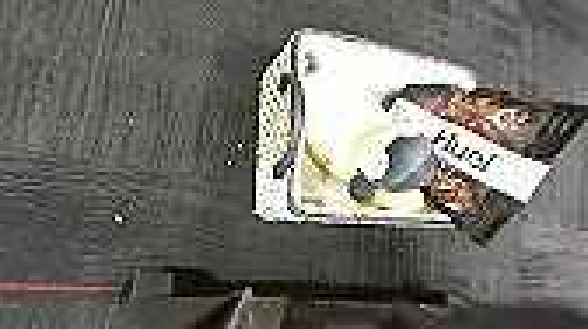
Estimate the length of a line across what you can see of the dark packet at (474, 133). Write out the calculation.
Real span: about 26.9 cm
Edges: (411, 87), (539, 180)
Span in pixels = sqrt((539 - 411)^2 + (180 - 87)^2) = 158 px
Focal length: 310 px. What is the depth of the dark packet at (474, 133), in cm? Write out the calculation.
Depth = focal length * real span / span in pixels = 310 * 26.9 / 158 = 52.8 cm
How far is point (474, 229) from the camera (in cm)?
49.4
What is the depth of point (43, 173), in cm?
46.8
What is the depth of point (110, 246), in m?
0.49
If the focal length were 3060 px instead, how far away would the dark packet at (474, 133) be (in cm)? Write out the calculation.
Depth = focal length * real span / span in pixels = 3060 * 26.9 / 158 = 521.0 cm
